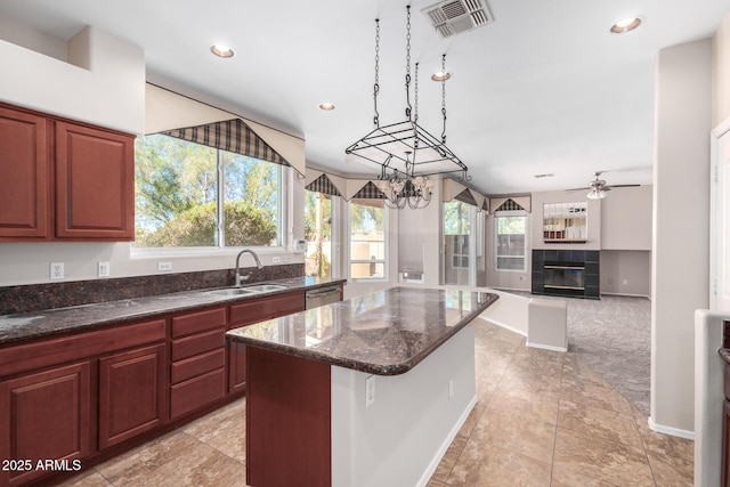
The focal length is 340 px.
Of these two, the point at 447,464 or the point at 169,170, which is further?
the point at 169,170

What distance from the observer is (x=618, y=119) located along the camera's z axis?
11.8 ft

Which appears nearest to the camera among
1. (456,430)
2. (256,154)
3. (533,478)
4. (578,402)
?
(533,478)

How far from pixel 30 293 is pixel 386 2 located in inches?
108

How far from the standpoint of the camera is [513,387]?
3.18 metres

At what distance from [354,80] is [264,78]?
0.73m

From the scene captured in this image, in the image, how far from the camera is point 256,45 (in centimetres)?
232

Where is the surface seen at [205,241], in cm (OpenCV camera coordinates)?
(-154, -2, 333)

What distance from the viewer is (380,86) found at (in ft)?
9.44

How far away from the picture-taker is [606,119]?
360 centimetres

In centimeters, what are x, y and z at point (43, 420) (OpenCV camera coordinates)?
(-166, 91, 177)

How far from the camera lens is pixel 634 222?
7.68 meters

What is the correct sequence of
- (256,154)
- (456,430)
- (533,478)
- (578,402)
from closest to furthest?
(533,478)
(456,430)
(578,402)
(256,154)

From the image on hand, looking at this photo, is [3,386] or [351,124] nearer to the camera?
[3,386]

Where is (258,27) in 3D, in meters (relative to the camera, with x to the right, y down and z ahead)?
(-0.66, -1.34, 2.13)

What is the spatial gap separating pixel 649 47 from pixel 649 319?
17.1 ft

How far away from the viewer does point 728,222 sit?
79.9 inches

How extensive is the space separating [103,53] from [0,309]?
1.71 metres

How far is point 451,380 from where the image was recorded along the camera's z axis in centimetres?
234

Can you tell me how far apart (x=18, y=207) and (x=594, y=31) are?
356 cm

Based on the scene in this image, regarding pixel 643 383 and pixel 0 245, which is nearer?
pixel 0 245

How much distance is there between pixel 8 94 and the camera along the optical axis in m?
1.88

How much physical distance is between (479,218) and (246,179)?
6238 mm
